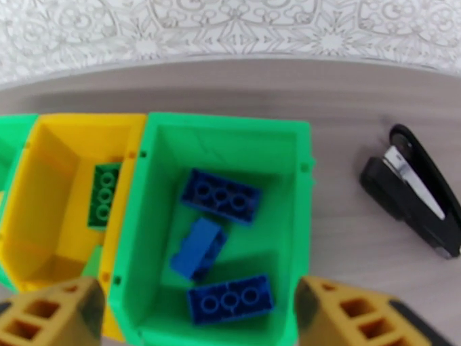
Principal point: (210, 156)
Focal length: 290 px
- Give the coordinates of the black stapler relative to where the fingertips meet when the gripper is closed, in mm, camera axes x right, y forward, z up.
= 182, 118, 24
